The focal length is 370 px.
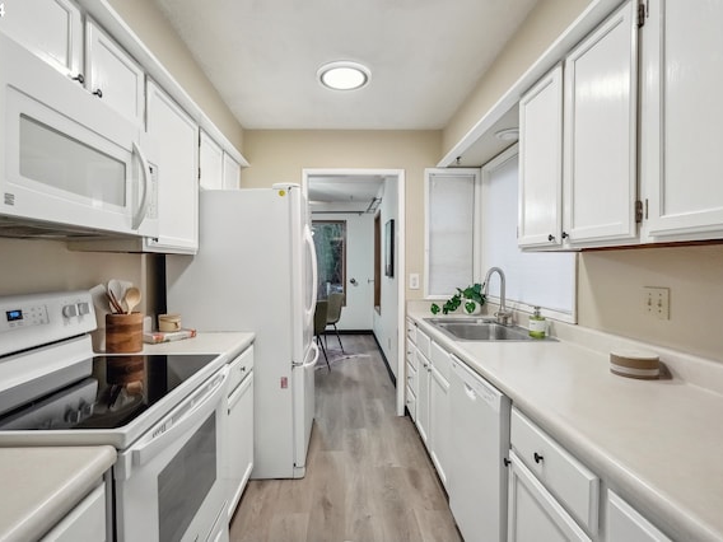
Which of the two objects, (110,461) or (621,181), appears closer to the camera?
(110,461)

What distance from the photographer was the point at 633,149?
111 cm

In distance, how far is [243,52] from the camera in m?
2.07

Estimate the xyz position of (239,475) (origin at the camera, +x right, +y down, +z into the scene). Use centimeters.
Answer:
(-62, 104, 189)

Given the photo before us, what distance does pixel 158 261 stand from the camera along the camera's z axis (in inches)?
89.9

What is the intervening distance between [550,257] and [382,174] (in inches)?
61.9

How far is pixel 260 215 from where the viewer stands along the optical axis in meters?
2.16

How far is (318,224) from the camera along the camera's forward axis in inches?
278

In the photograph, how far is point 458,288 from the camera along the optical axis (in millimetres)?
3220

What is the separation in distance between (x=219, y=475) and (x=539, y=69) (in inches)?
84.6

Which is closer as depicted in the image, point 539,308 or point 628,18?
point 628,18

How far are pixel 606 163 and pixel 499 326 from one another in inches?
56.4

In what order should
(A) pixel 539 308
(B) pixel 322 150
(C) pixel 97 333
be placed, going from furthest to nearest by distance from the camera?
(B) pixel 322 150, (A) pixel 539 308, (C) pixel 97 333

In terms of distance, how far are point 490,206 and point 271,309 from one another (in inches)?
78.6

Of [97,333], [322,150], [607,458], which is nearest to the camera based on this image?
[607,458]

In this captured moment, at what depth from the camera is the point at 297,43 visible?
199 cm

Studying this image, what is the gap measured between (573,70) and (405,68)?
1101 millimetres

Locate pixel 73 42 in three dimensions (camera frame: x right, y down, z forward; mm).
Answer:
(-895, -709, 1143)

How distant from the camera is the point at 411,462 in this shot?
7.99ft

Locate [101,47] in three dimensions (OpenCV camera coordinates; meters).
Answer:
(-0.91, -0.78, 1.28)

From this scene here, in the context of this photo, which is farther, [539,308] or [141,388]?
[539,308]

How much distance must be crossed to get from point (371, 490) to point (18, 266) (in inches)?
77.4

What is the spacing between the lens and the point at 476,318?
261cm
